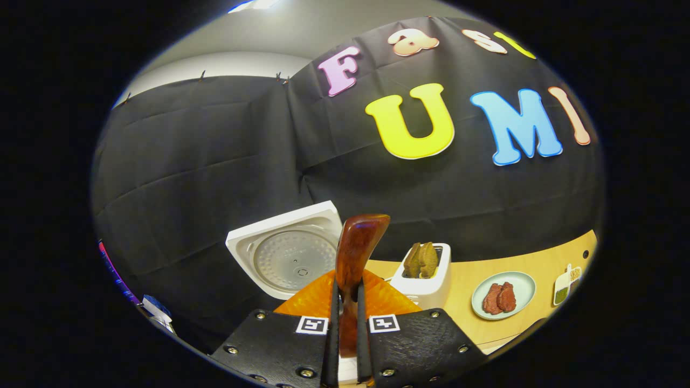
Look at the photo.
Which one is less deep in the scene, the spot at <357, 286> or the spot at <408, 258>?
the spot at <357, 286>

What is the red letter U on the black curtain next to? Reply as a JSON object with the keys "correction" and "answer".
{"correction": "The letter U is yellow, not red.", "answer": "It is next to a blue letter M."}

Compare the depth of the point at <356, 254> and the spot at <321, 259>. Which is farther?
the spot at <321, 259>

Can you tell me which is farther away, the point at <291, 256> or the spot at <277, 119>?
the spot at <277, 119>

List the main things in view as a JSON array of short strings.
["black curtain", "colourful letters", "white appliance with a lid", "reddish-brown wooden-looking object", "black gripper with square markers", "white container with greenish-brown items", "pale plate with reddish-brown food", "light wooden table"]

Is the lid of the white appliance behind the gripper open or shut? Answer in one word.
Open

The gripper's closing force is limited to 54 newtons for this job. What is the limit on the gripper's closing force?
The gripper's closing force is limited to 54 newtons.

